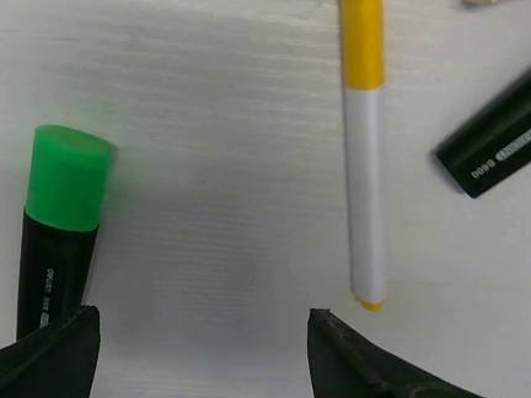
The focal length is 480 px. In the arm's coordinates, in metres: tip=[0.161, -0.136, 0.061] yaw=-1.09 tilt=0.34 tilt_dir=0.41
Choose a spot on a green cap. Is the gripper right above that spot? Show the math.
Green cap: pixel (69, 178)
Going straight down, the gripper lands at: (202, 237)
Offset right in the image ≈ -0.045 m
Offset up in the image ≈ 0.031 m
Image right, in the arm's axes = (cos(yaw), sin(yaw)) = (cos(-1.09), sin(-1.09)) = (0.462, -0.887)
Image up, in the arm's axes = (-sin(yaw), cos(yaw)) = (0.887, 0.462)
Move = offset right × image right + offset up × image up = -0.045 × (0.462, -0.887) + 0.031 × (0.887, 0.462) = (0.007, 0.054) m
Target = tip + move = (0.161, -0.136) + (0.007, 0.054) = (0.168, -0.082) m
Length of the move = √(0.007² + 0.054²) = 0.054 m
Lined up (within 0.02 m)? 0.054 ≥ 0.02, so no
